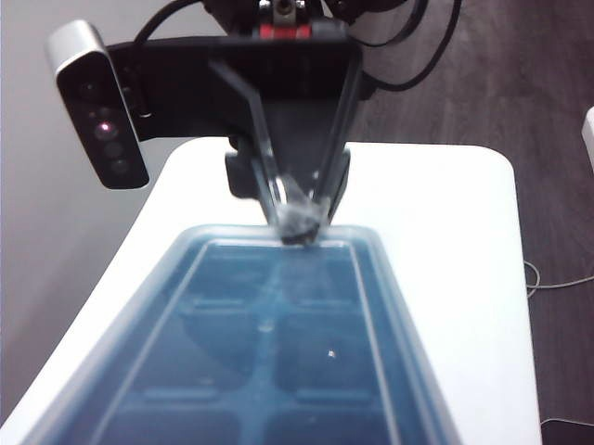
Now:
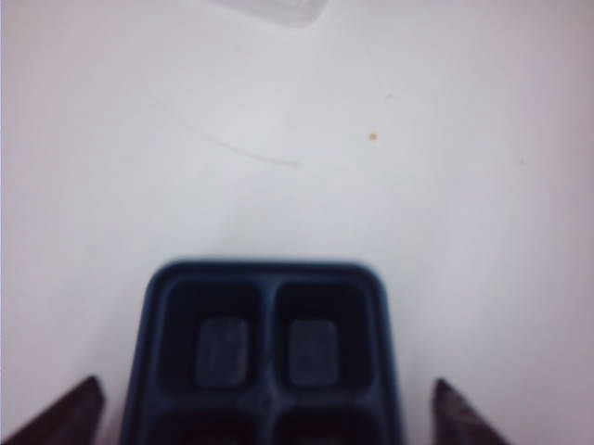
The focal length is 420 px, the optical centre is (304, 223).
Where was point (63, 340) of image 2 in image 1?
out of view
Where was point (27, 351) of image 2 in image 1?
out of view
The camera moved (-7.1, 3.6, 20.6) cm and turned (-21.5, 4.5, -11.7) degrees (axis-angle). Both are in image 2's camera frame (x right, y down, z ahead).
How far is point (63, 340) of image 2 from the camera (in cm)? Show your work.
Same point in image 1: out of view, so can't triangulate
Depth by eye ≈ 13.7 cm
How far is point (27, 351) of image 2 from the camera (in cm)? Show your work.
Same point in image 1: out of view, so can't triangulate
Depth by eye ≈ 13.5 cm
